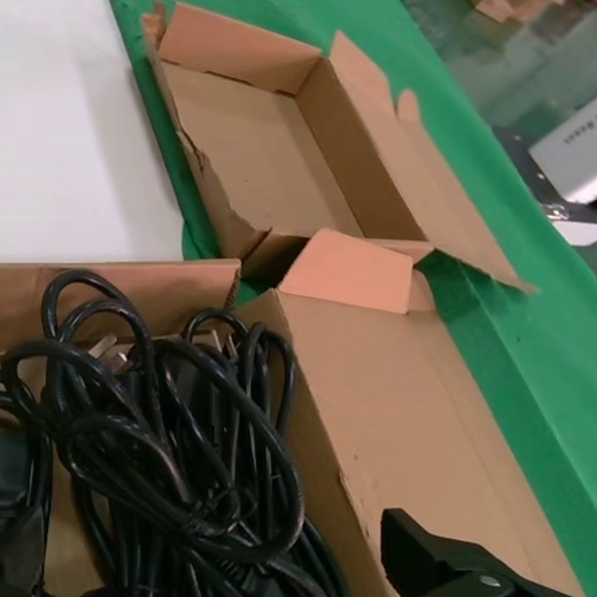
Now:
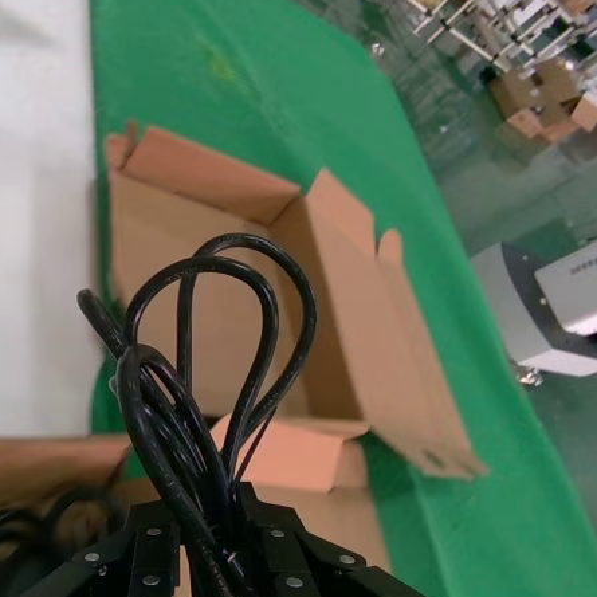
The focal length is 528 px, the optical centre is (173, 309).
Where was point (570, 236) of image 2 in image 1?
[557, 113]
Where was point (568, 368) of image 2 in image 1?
[572, 236]
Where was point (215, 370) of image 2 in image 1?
[282, 221]
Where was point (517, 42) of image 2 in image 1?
out of view
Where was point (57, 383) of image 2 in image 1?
[150, 240]
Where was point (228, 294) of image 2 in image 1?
[276, 157]
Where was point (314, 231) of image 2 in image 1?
[344, 87]
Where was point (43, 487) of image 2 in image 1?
[171, 314]
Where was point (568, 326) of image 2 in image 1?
[568, 196]
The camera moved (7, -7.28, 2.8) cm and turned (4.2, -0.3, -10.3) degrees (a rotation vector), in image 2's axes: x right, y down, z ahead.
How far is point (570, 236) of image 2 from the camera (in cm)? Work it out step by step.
In image 1: (557, 113)
Lens distortion: too large to triangulate
Depth by eye ≈ 359.7 cm
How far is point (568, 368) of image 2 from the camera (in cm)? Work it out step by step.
In image 1: (572, 236)
Lens distortion: too large to triangulate
Depth by eye ≈ 217.7 cm
